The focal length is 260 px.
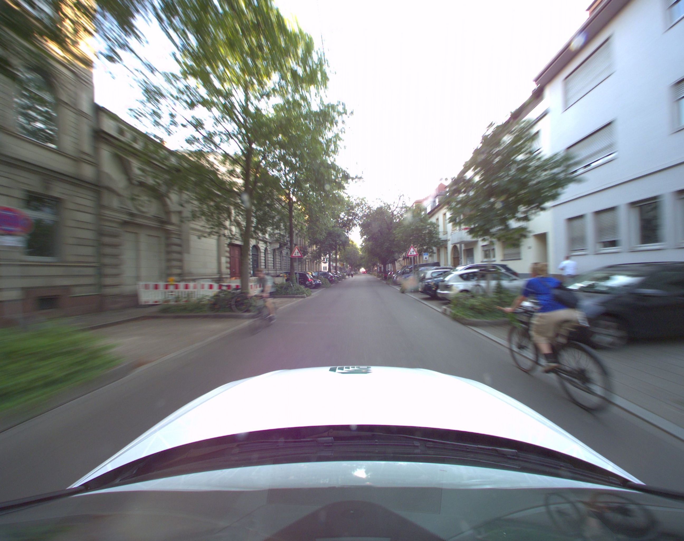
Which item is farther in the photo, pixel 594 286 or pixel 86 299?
pixel 86 299

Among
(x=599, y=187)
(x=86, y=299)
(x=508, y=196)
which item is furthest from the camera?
(x=599, y=187)

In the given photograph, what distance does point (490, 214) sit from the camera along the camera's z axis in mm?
7149

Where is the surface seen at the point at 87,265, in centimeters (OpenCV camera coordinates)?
(-958, -11, 946)

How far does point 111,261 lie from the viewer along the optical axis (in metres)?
10.2

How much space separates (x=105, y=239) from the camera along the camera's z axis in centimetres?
1003

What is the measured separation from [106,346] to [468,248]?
80.9 feet

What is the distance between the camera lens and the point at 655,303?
450cm

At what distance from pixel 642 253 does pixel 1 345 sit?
50.8 feet

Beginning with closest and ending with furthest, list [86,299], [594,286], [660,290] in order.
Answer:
[660,290]
[594,286]
[86,299]

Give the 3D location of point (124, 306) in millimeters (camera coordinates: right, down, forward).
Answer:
(-9277, 1552, 10667)

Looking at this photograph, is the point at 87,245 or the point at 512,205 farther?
the point at 87,245

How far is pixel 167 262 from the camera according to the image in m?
13.6

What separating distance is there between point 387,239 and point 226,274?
18.0 metres

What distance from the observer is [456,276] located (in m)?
10.6

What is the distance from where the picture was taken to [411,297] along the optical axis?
15039mm

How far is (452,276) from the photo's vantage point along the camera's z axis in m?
10.6

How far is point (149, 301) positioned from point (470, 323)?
12.7 m

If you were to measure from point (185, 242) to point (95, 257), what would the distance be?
15.8 feet

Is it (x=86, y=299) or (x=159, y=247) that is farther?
(x=159, y=247)

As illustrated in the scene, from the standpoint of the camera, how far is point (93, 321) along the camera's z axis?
8240mm

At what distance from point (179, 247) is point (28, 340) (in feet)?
39.9

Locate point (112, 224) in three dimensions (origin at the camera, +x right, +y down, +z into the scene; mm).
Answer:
(-9573, -1782, 10447)
